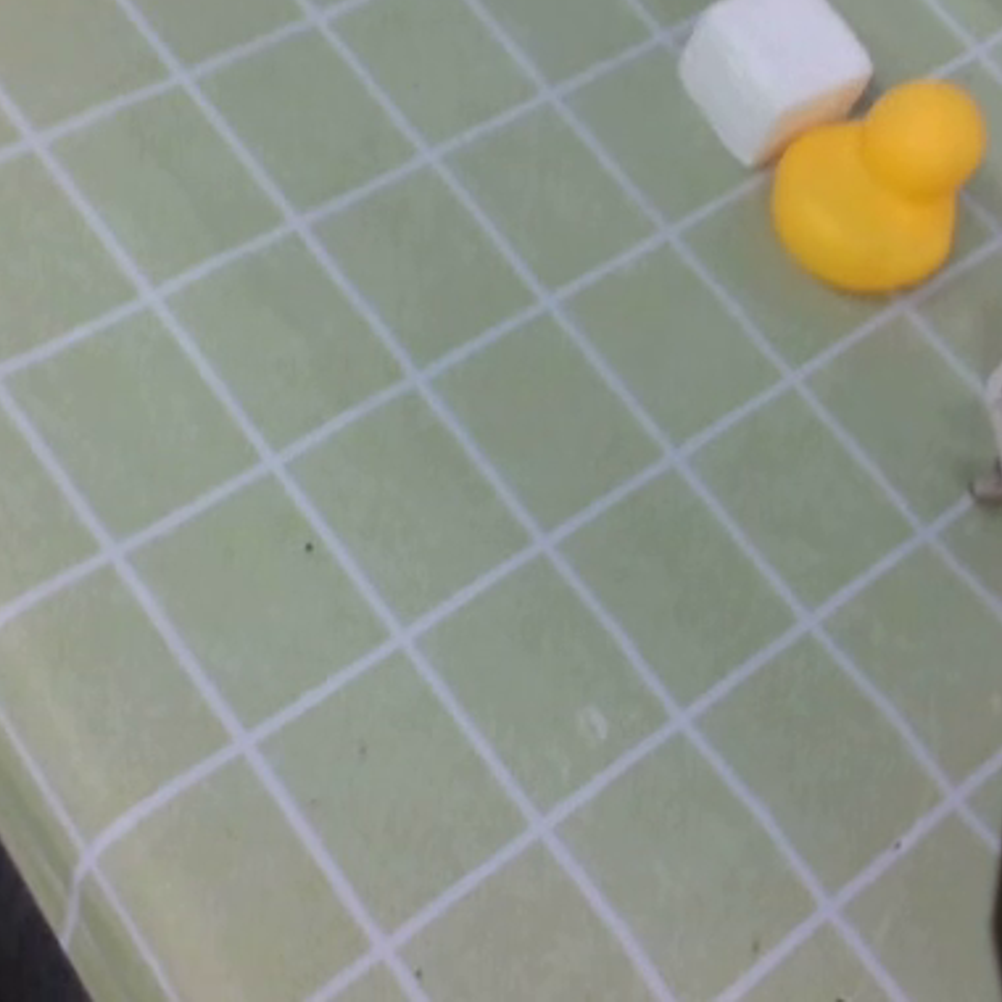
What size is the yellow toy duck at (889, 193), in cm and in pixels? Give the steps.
Actual size ≈ 5.3 cm
Edge pixels: (786, 245), (984, 146)
Size in pixels = √((984 − 786)² + (245 − 146)²) = 221 px
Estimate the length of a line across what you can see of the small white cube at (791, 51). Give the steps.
Actual size ≈ 4.3 cm
Edge pixels: (703, 111), (841, 18)
Size in pixels = √((841 − 703)² + (111 − 18)²) = 166 px
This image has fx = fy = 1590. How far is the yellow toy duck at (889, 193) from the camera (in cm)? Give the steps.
Distance = focal length × actual size / size in pixels = 1590 × 5.3 / 221 = 38.1 cm
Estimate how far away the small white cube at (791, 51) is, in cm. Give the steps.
Distance = focal length × actual size / size in pixels = 1590 × 4.3 / 166 = 41.2 cm
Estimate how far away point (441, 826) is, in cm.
32.9
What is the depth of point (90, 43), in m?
0.40
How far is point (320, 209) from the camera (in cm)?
39.1
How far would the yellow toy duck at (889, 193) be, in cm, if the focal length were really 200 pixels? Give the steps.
Distance = focal length × actual size / size in pixels = 200 × 5.3 / 221 = 4.8 cm
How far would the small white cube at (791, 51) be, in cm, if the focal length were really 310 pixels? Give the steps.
Distance = focal length × actual size / size in pixels = 310 × 4.3 / 166 = 8.0 cm
